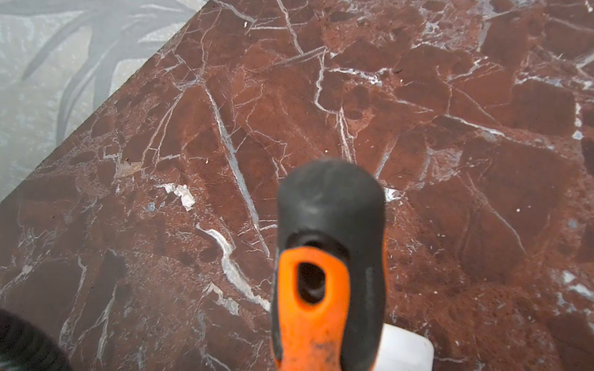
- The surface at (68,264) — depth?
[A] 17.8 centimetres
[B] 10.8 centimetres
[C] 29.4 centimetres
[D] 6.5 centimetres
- C
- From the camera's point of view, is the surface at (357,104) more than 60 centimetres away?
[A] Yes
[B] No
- B
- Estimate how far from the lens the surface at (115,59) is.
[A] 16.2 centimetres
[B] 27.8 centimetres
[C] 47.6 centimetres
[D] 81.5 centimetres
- C
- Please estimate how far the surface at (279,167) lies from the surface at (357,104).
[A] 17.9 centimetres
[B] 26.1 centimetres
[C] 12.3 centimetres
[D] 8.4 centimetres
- D
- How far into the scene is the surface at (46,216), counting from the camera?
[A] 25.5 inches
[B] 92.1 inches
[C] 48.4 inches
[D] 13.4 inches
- D
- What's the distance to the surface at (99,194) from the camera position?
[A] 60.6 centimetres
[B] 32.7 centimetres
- B
